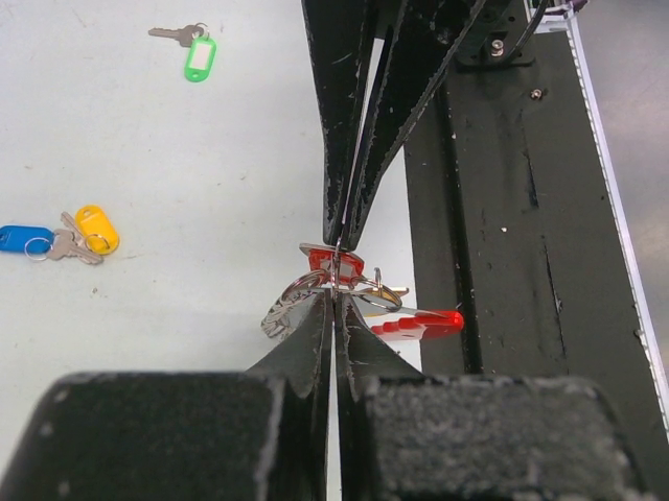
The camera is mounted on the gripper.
Along the camera's viewing axis, the spot at <497, 67> is thirty-six centimetres out.
The distance from the camera to the spot at <458, 389> is three centimetres.
Straight-line distance, the spot at <497, 67> to the spot at <555, 57>: six centimetres.
Along the camera's viewing axis, the spot at <582, 317> is thirty centimetres out.
